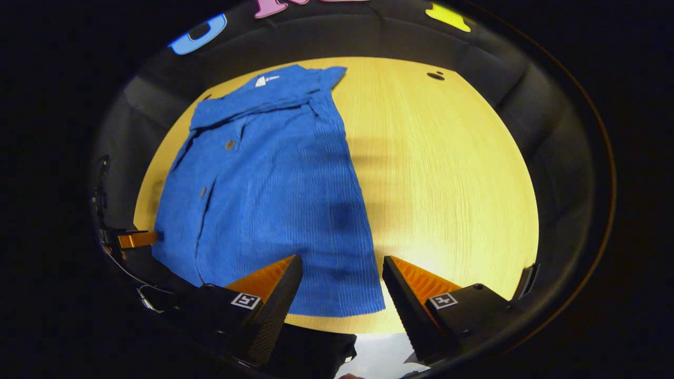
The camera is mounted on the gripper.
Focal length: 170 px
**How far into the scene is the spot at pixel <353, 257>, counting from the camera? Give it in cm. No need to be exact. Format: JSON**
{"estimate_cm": 17}

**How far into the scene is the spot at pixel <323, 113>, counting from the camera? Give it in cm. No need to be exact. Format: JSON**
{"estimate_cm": 25}

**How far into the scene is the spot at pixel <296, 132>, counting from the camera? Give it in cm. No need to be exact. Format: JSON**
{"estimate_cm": 24}

